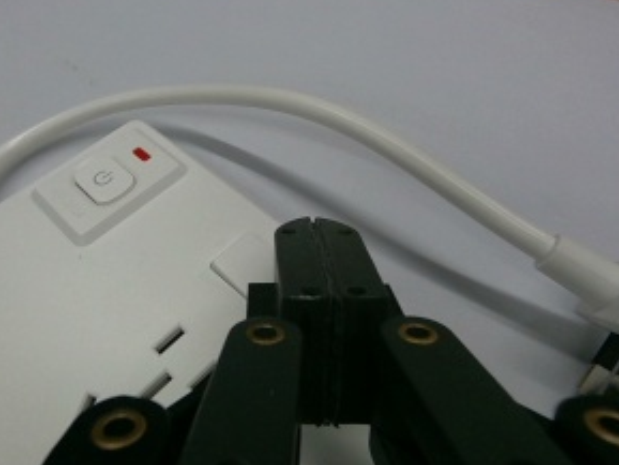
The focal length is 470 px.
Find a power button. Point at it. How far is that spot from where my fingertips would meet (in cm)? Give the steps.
Where the fingertips would meet: pixel (308, 256), depth ≈ 11.2 cm
Power button: pixel (103, 178), depth ≈ 13.4 cm
Ahead = object depth - fingertip depth = 13.4 - 11.2 = 2.2 cm
Right of the fingertips ≈ -5.7 cm
Down from the fingertips ≈ -2.1 cm
Distance = √(ahead² + right² + down²) = √(2.2² + (-5.7)² + (-2.1)²) = 6.5 cm
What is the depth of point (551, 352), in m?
0.128
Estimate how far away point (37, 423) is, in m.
0.098
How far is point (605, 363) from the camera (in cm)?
11.5
